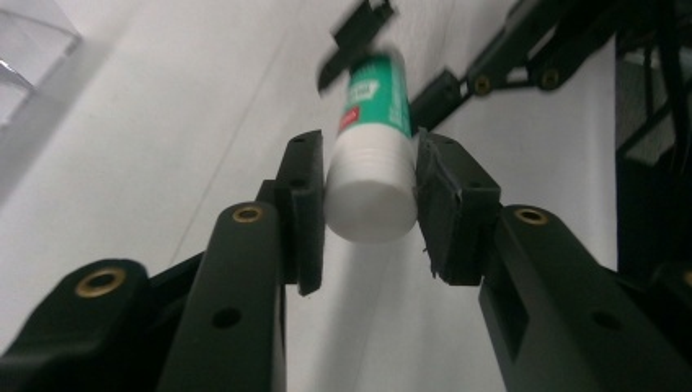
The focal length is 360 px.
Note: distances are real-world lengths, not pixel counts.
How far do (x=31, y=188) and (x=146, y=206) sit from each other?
5.4 centimetres

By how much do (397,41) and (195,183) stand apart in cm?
14.5

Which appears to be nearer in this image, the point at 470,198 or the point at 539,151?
the point at 470,198

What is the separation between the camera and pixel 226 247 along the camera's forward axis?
0.07 m

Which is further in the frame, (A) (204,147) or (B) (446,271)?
(A) (204,147)

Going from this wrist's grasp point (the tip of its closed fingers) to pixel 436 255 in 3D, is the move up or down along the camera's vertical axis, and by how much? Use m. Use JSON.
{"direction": "down", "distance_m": 0.020}

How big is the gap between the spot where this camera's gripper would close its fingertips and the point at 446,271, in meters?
0.04

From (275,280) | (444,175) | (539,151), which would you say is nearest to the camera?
(275,280)

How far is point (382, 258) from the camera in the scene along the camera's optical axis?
16.4 cm

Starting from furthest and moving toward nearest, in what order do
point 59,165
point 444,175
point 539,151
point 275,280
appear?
point 539,151
point 59,165
point 444,175
point 275,280

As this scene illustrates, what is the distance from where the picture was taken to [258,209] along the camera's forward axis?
0.08m

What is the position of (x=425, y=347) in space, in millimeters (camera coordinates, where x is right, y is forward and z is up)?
(34, 150, -64)

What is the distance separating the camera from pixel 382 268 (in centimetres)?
16.2

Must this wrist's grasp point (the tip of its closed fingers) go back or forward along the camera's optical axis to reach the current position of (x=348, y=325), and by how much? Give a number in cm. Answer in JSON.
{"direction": "forward", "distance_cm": 4.4}

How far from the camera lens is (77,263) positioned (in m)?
0.15

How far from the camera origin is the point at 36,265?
5.98 inches

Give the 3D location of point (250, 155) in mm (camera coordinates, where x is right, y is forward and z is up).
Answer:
(-48, 180, 20)

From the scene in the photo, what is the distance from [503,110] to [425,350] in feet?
0.46

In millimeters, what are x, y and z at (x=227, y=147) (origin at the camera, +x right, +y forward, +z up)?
(-60, 180, 25)

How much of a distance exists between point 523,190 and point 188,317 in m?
0.18

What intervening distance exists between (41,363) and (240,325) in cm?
2.5

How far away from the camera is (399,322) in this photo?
154 mm

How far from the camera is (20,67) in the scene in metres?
0.18

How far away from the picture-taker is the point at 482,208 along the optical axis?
0.257 feet

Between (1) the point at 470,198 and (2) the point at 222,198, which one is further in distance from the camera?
(2) the point at 222,198

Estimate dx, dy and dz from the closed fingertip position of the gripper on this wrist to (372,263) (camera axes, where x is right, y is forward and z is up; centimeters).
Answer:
(0.8, 5.5, -3.6)

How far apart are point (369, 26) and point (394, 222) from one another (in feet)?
0.26
